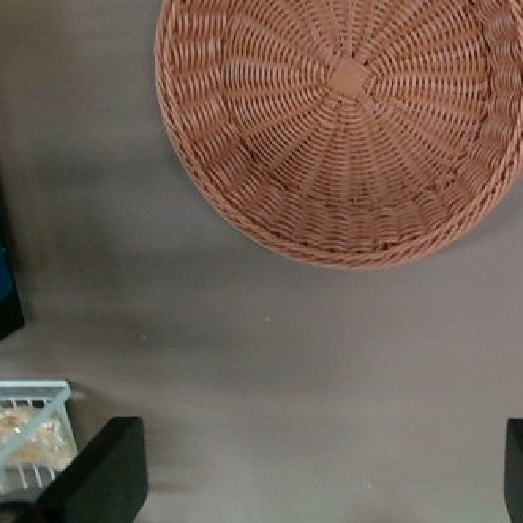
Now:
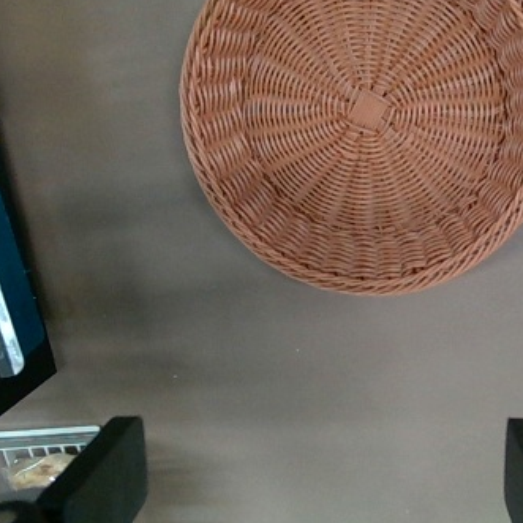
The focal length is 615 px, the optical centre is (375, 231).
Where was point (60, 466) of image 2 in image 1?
[26, 420]
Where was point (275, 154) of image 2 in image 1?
[252, 118]
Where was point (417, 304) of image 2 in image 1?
[390, 280]
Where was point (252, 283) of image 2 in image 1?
[224, 249]
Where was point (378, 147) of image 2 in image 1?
[357, 118]
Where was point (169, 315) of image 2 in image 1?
[140, 275]
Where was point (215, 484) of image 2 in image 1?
[180, 446]
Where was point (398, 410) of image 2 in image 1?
[365, 385]
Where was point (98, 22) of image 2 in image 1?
out of view
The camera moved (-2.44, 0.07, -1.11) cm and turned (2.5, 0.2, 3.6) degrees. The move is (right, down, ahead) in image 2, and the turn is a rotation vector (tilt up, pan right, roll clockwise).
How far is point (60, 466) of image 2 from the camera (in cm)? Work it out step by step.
Same point in image 1: (26, 420)
Lens distortion: small
Corrected for the turn = (26, 420) rotated by (-2.5, -0.2, -3.6) degrees = (31, 472)
Parallax in x = 31 − 60 = -29 px
Pixels from centre = 31 − 375 = -344 px
Depth = (focal length × move right − pixels from centre × move ahead) / parallax = (615 × (-2.44) − (-344) × (-1.11)) / (-29) = (-1500.6 − 381.84) / (-29) = -1882.44 / (-29) = 64.9 cm
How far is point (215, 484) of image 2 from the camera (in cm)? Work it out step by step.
Same point in image 1: (180, 446)
Lens distortion: small
Corrected for the turn = (180, 446) rotated by (-2.5, -0.2, -3.6) degrees = (189, 489)
Parallax in x = 189 − 215 = -26 px
Pixels from centre = 189 − 375 = -186 px
Depth = (focal length × move right − pixels from centre × move ahead) / parallax = (615 × (-2.44) − (-186) × (-1.11)) / (-26) = (-1500.6 − 206.46) / (-26) = -1707.06 / (-26) = 65.7 cm
